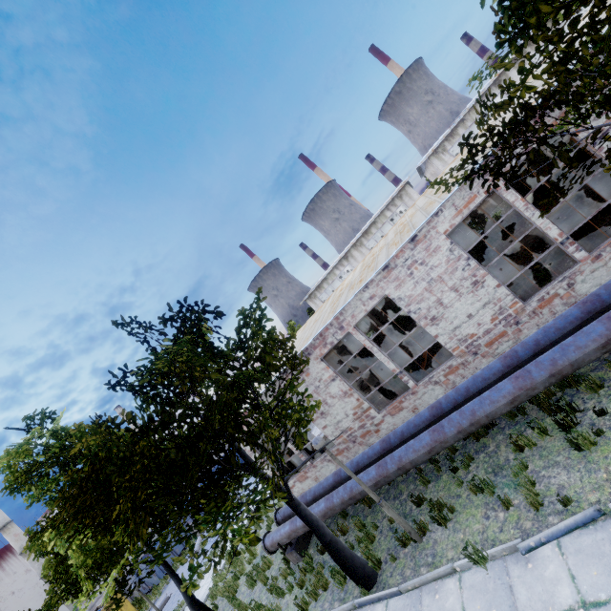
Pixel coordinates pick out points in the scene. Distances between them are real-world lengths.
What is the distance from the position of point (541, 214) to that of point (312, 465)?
12.8 metres

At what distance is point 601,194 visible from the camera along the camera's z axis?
13.0m

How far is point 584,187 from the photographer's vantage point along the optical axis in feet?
49.6

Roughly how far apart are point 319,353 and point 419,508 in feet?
19.0

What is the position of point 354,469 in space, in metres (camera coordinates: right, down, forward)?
(1.63, 5.44, 10.16)

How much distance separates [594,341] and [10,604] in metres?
110

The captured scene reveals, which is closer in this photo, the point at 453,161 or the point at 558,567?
the point at 558,567

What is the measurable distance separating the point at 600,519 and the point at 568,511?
1.64 feet

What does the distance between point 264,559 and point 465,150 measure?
18.6 metres

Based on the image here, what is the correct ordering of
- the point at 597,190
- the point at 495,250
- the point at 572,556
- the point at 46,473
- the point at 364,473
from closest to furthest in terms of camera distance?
the point at 572,556 → the point at 364,473 → the point at 46,473 → the point at 597,190 → the point at 495,250

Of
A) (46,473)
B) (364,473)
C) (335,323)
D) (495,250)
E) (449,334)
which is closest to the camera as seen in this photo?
(364,473)

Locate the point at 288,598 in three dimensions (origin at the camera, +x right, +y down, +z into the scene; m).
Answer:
(-0.54, 9.44, 9.86)

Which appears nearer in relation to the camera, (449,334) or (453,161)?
(449,334)

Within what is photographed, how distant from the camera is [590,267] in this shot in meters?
8.35

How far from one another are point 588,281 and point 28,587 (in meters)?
113

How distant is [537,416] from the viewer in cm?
729

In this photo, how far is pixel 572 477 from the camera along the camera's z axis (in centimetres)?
563

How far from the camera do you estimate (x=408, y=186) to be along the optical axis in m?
29.2

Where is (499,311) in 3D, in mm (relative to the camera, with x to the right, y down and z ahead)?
(5987, 191, 9414)

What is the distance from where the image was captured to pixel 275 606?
969 centimetres

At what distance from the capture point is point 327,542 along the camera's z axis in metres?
7.57

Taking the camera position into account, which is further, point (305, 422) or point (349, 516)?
point (349, 516)

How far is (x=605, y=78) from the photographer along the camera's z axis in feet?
13.5
